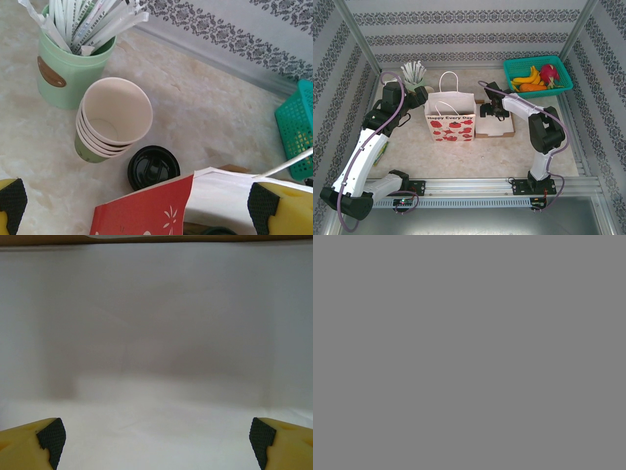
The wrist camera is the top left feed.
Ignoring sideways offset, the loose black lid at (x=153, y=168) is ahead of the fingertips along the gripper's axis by 24.9 cm.
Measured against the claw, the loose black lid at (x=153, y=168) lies right.
